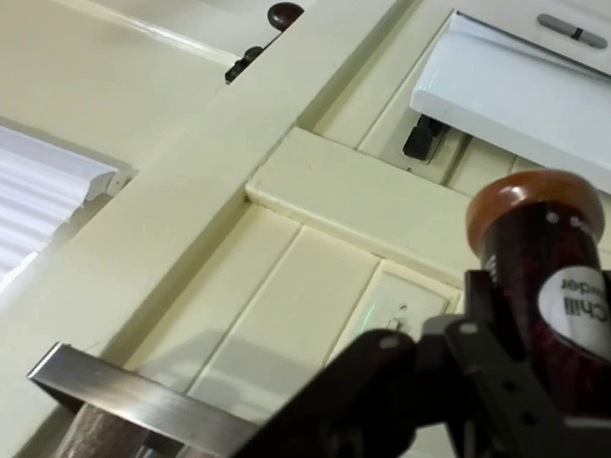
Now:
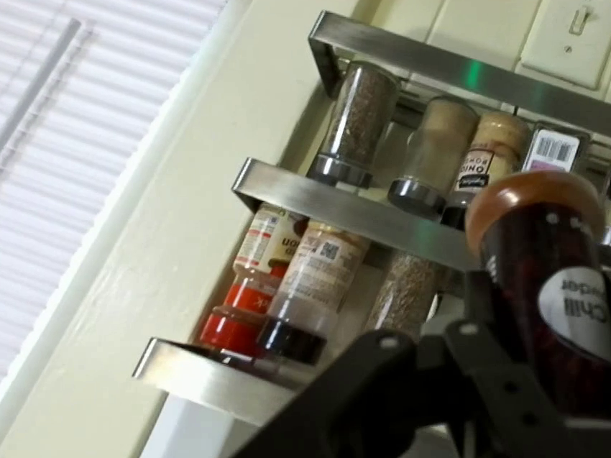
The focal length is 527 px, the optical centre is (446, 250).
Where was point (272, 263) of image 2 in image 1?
out of view
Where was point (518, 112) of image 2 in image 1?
out of view
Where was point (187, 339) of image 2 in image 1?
out of view
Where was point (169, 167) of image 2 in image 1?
out of view
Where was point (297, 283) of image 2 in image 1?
out of view
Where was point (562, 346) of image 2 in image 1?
moved
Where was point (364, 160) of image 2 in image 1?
out of view
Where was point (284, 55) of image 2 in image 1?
[26, 365]
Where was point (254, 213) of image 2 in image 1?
out of view
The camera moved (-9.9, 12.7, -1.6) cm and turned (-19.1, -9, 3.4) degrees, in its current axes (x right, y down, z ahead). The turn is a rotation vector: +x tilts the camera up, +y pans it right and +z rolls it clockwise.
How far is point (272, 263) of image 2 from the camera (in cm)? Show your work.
In image 1: out of view, so can't triangulate
Estimated depth ≈ 36.2 cm
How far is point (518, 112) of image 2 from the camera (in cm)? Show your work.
In image 1: out of view, so can't triangulate
Estimated depth ≈ 40.0 cm
